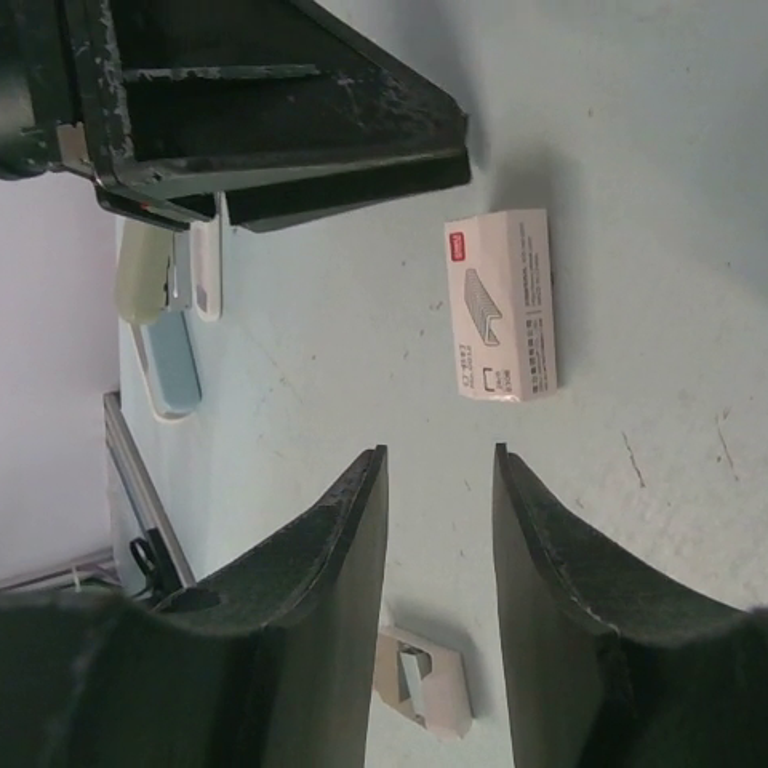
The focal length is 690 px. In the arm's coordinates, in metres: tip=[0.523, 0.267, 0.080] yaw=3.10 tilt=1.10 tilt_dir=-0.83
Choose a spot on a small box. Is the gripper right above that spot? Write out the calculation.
Small box: pixel (498, 240)
Going straight down, the gripper lands at: (631, 417)
Offset right in the image ≈ -0.034 m
Offset up in the image ≈ 0.047 m
Image right, in the arm's axes = (cos(yaw), sin(yaw)) = (cos(3.10), sin(3.10)) = (-0.999, 0.042)
Image up, in the arm's axes = (-sin(yaw), cos(yaw)) = (-0.042, -0.999)
Move = offset right × image right + offset up × image up = -0.034 × (-0.999, 0.042) + 0.047 × (-0.042, -0.999) = (0.032, -0.048) m
Target = tip + move = (0.523, 0.267) + (0.032, -0.048) = (0.555, 0.219) m
Length of the move = √(0.032² + (-0.048)²) = 0.058 m
Lined up (within 0.02 m)? 0.058 ≥ 0.02, so no
